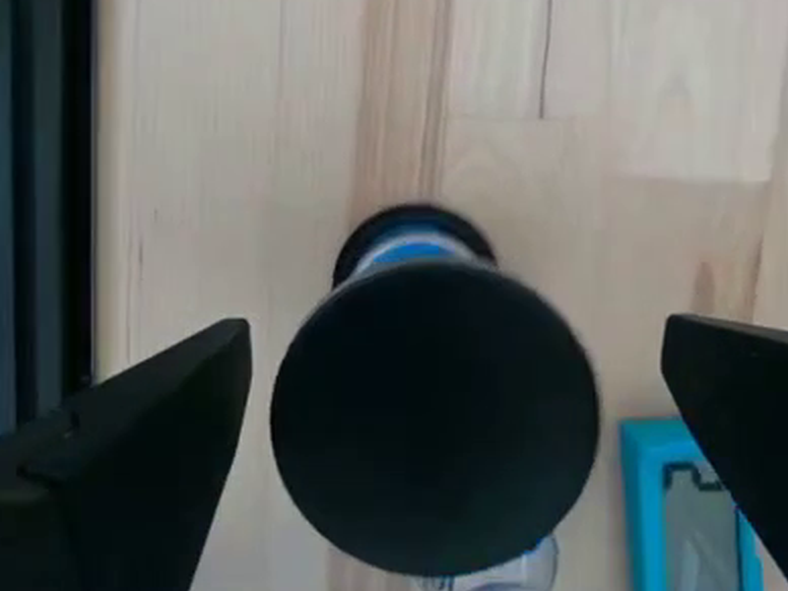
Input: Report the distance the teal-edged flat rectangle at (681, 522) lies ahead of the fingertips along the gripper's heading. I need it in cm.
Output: 5.0 cm
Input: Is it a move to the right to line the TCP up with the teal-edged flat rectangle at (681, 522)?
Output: yes
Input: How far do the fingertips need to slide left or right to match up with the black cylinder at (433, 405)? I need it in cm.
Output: 0.7 cm left
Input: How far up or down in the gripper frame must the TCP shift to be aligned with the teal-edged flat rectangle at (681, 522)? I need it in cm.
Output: 8.5 cm down
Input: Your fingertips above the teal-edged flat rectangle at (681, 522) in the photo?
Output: yes
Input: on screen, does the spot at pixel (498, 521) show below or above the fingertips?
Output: below
